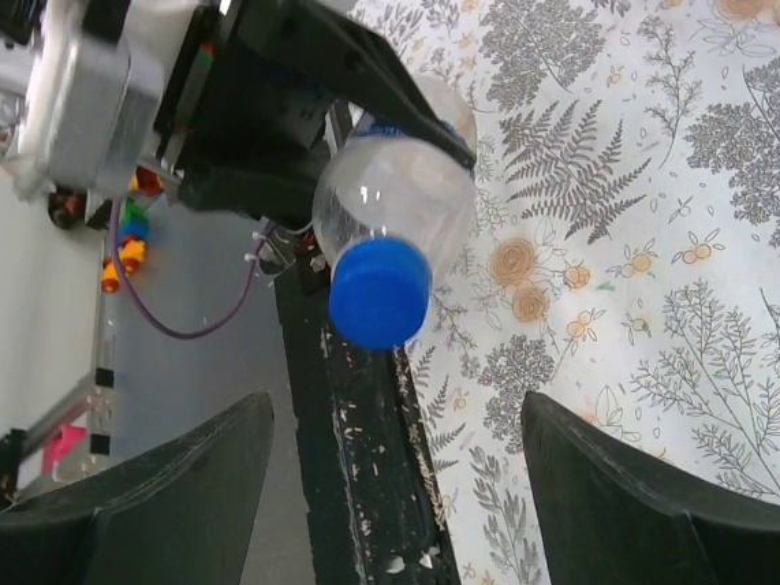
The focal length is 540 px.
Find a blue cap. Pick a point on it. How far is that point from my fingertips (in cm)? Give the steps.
Where the fingertips would meet: at (397, 403), depth ≈ 14.9 cm
Blue cap: at (381, 280), depth ≈ 15.3 cm
Forward = object depth − fingertip depth = 15.3 − 14.9 = 0.4 cm
Right of the fingertips ≈ -0.4 cm
Down from the fingertips ≈ -3.4 cm
Total distance = √(forward² + right² + down²) = √(0.4² + (-0.4)² + (-3.4)²) = 3.4 cm
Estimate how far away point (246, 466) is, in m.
0.124
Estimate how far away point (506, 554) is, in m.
0.357
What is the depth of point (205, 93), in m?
0.193
